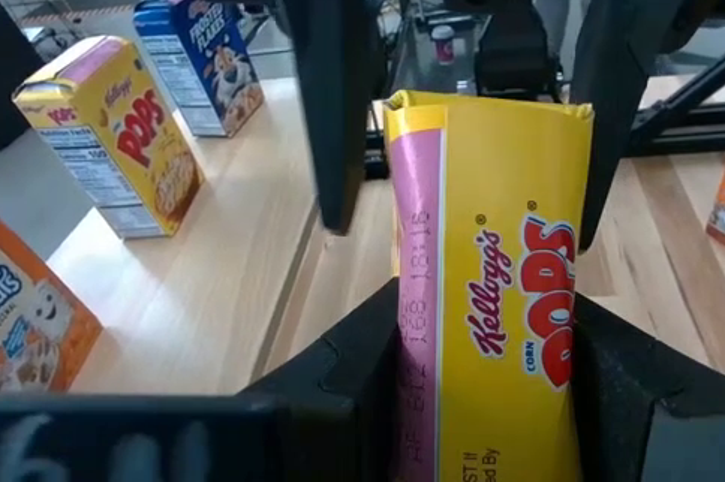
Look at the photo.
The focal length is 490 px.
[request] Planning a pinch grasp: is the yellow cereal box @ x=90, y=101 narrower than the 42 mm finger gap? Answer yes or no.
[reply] no
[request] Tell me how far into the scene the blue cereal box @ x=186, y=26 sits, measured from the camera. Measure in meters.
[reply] 0.387 m
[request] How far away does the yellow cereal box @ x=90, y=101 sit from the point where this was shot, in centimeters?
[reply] 29.2 cm
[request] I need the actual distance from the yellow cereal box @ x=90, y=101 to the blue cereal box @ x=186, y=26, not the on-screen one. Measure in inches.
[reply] 5.0 in
